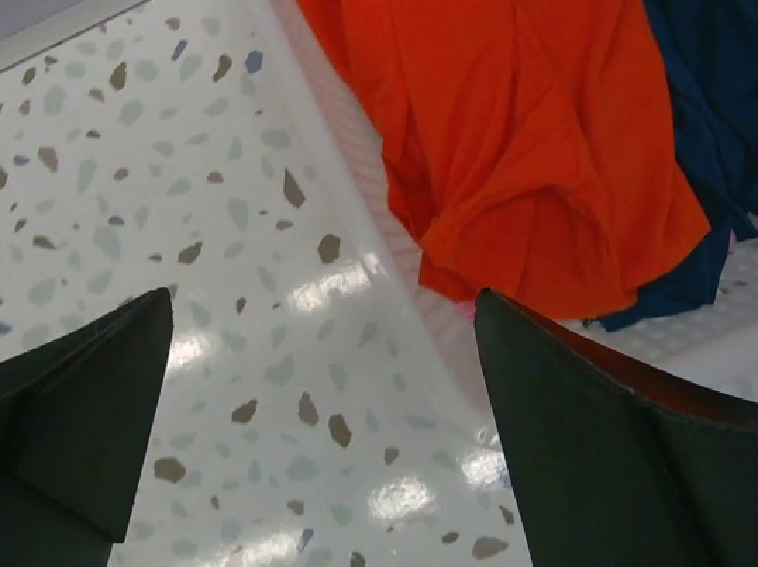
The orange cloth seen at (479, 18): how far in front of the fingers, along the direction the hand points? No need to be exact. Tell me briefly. Close to 177 millimetres.
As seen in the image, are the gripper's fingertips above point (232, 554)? Yes.
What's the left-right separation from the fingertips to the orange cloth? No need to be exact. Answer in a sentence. That's 77 millimetres to the right.
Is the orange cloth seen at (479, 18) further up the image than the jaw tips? Yes.
